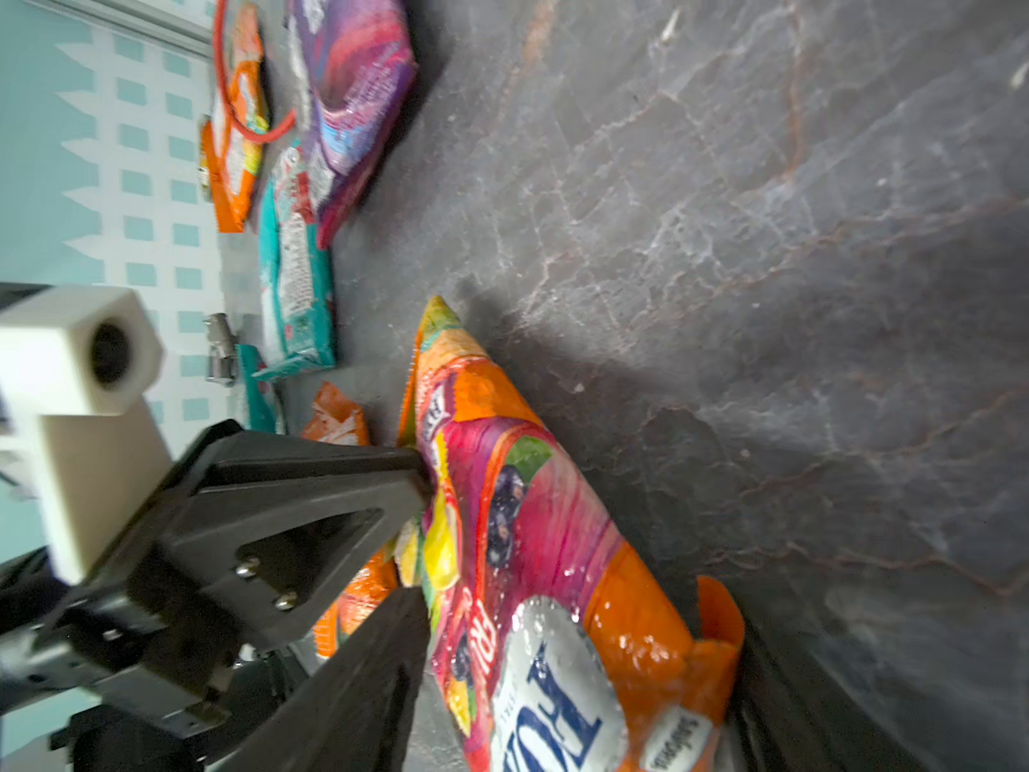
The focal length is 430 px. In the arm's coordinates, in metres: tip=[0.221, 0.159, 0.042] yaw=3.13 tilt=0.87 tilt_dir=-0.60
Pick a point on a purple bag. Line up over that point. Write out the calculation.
Purple bag: pixel (350, 52)
Where the gripper would land: (568, 620)
Offset right in the image ~ -0.139 m
Offset up in the image ~ 0.179 m
Image right, in the arm's axes = (cos(yaw), sin(yaw)) = (cos(3.13), sin(3.13)) = (-1.000, 0.012)
Image up, in the arm's axes = (-sin(yaw), cos(yaw)) = (-0.012, -1.000)
Move = offset right * image right + offset up * image up = -0.139 * (-1.000, 0.012) + 0.179 * (-0.012, -1.000) = (0.137, -0.181) m
Goal = tip + move = (0.221, 0.159) + (0.137, -0.181) = (0.358, -0.022) m
Length of the move = sqrt(0.137**2 + (-0.181)**2) = 0.227 m
Already lined up (within 0.02 m)? 0.227 >= 0.02, so no
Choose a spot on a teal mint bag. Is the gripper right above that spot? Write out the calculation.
Teal mint bag: pixel (294, 266)
Where the gripper would land: (568, 620)
Offset right in the image ~ -0.273 m
Offset up in the image ~ 0.112 m
Image right, in the arm's axes = (cos(yaw), sin(yaw)) = (cos(3.13), sin(3.13)) = (-1.000, 0.012)
Image up, in the arm's axes = (-sin(yaw), cos(yaw)) = (-0.012, -1.000)
Move = offset right * image right + offset up * image up = -0.273 * (-1.000, 0.012) + 0.112 * (-0.012, -1.000) = (0.272, -0.115) m
Goal = tip + move = (0.221, 0.159) + (0.272, -0.115) = (0.493, 0.044) m
Length of the move = sqrt(0.272**2 + (-0.115)**2) = 0.295 m
Lined up (within 0.02 m)? 0.295 >= 0.02, so no
